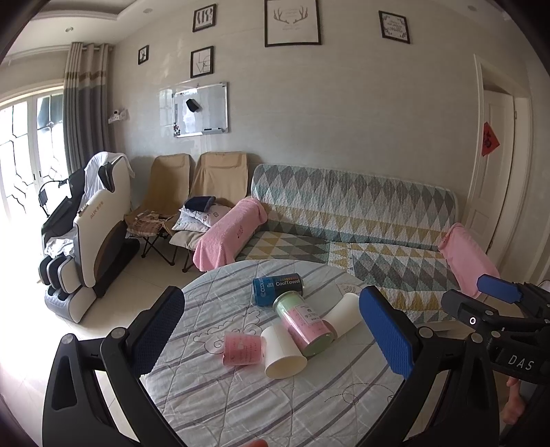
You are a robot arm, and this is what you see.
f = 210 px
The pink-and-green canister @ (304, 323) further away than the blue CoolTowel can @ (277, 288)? No
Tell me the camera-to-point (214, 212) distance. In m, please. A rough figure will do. 1.5 m
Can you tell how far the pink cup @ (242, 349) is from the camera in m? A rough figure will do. 0.3 m
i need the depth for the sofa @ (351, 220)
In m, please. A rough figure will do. 1.4 m
